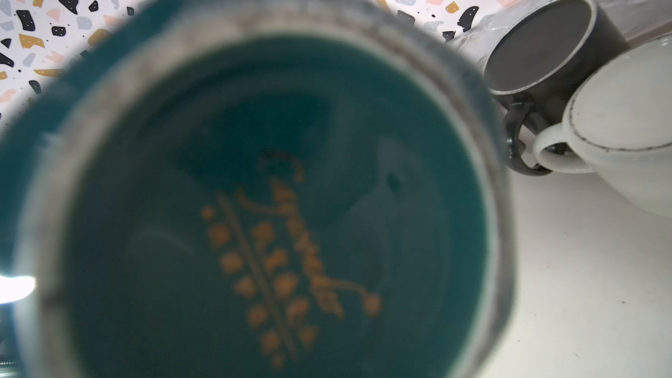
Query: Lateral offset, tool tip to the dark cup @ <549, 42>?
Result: With respect to the gripper tips, the lateral displacement of the dark cup @ <549, 42> is 6.7 inches right.
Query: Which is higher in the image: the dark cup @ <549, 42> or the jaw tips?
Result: The dark cup @ <549, 42> is higher in the image.
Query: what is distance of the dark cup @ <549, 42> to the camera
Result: The dark cup @ <549, 42> sits 7.4 inches from the camera.
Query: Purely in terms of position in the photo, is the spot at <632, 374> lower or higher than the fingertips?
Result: In the photo, the spot at <632, 374> appears lower than the fingertips.
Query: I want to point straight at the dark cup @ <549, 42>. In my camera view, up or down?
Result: The gripper, to aim squarely at the dark cup @ <549, 42>, must move in the image up.
